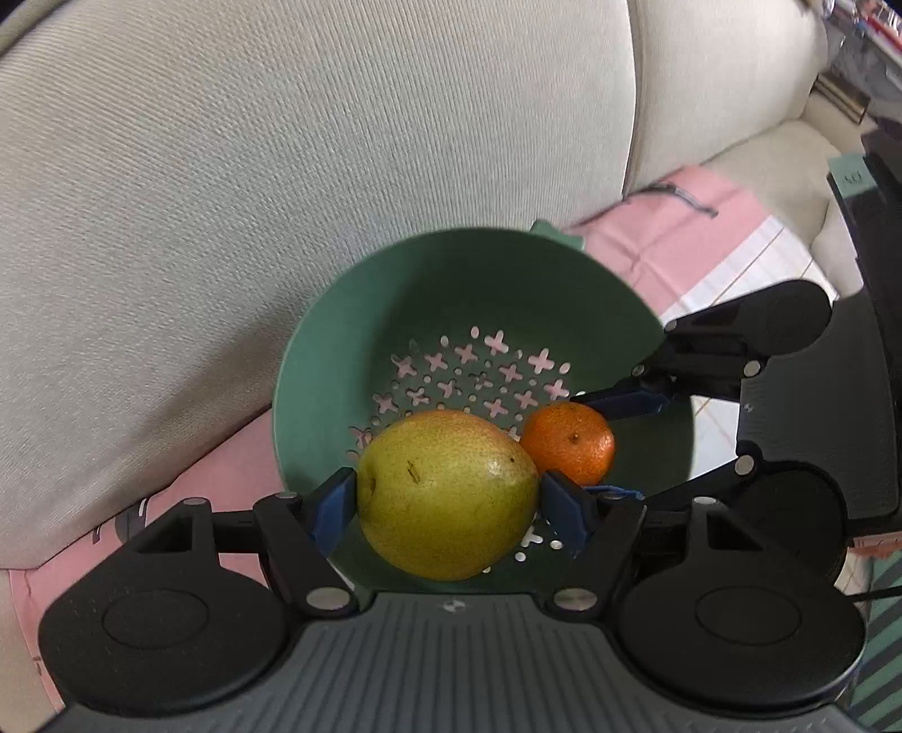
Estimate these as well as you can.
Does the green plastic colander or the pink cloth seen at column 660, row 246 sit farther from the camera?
It's the pink cloth.
